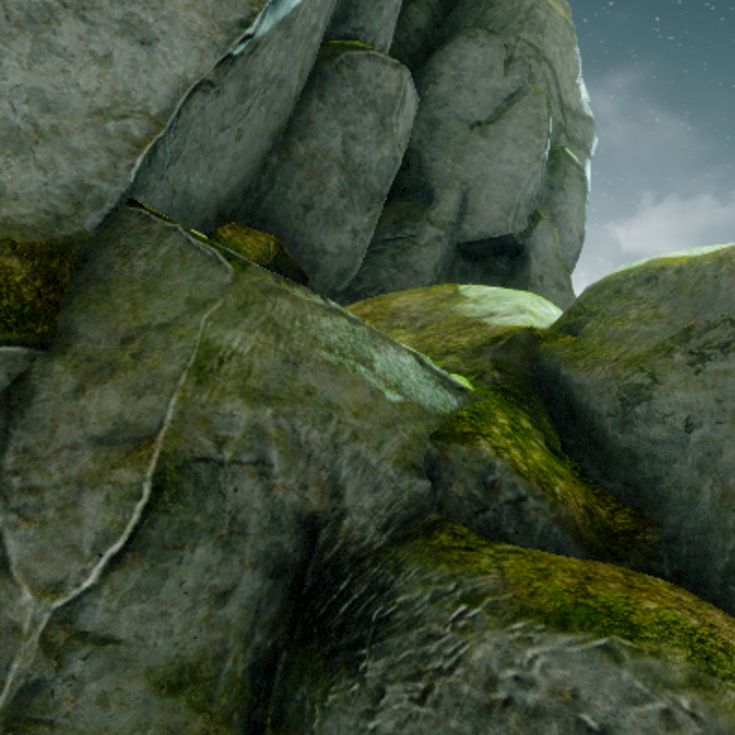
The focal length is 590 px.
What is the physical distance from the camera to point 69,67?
424 centimetres

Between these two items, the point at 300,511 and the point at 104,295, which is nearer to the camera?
the point at 300,511

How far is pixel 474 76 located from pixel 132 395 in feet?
31.8

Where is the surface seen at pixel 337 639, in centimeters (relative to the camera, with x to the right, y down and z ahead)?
(-17, 153, 346)

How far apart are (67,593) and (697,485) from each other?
350cm

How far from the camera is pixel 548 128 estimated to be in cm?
1017

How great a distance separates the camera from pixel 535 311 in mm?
6063

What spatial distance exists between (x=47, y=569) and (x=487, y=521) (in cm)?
231

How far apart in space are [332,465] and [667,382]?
92.7 inches

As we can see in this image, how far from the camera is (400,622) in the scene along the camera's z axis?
10.5ft

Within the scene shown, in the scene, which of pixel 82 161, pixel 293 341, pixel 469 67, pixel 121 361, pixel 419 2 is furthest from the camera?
pixel 419 2

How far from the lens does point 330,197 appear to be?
7.49 m

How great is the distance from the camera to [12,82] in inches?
160

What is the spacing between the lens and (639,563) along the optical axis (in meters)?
3.64

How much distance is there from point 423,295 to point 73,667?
17.8 feet

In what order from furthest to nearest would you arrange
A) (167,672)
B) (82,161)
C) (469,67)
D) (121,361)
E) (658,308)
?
1. (469,67)
2. (658,308)
3. (82,161)
4. (121,361)
5. (167,672)

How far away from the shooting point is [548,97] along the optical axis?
1055cm

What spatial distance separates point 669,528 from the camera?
3748 mm

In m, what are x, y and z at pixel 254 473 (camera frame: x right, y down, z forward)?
(-0.61, 0.56, 3.22)

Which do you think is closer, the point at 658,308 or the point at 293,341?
the point at 293,341

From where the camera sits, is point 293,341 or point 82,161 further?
point 82,161

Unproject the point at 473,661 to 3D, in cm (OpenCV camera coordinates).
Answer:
(50, 138, 290)

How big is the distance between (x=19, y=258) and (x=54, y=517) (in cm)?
198
